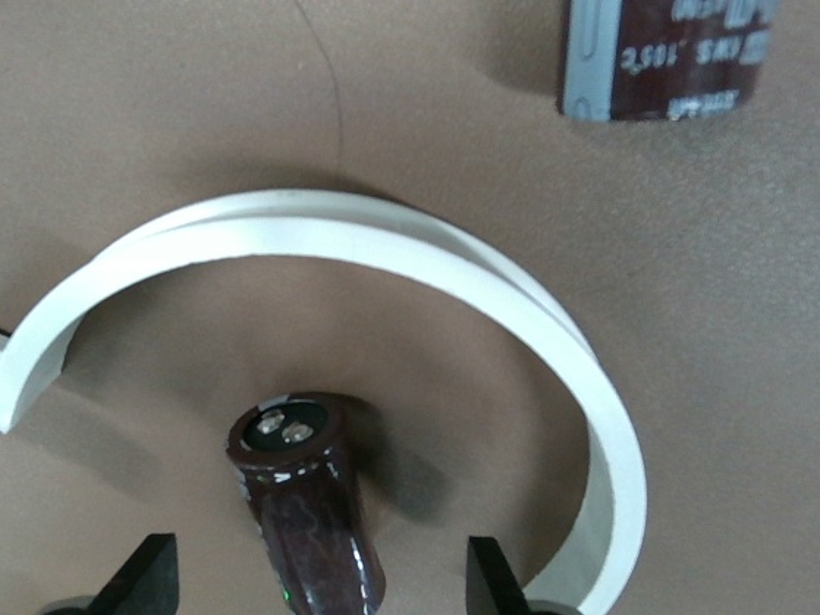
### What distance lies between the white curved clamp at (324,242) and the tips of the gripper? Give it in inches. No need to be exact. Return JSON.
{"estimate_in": 4}

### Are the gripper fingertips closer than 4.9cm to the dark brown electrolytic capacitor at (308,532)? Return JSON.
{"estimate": true}

